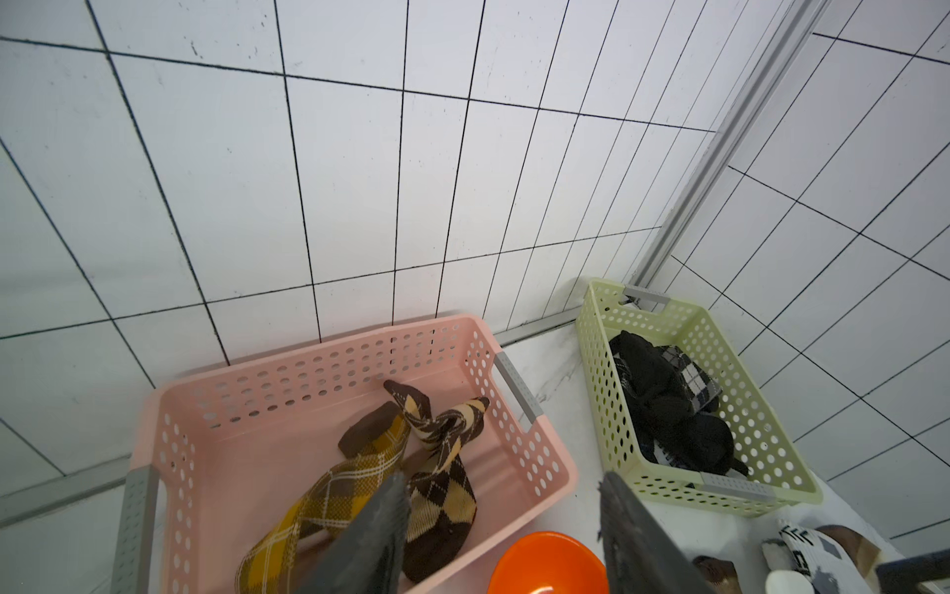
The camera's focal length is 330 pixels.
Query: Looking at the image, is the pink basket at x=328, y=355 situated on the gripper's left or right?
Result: left
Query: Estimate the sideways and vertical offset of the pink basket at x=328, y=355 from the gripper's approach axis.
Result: left by 16.1 centimeters, then down by 10.9 centimeters
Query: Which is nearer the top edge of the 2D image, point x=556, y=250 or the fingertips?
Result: point x=556, y=250
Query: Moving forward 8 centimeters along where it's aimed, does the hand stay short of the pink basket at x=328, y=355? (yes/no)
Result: yes
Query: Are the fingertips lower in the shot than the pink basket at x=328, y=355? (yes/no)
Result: yes
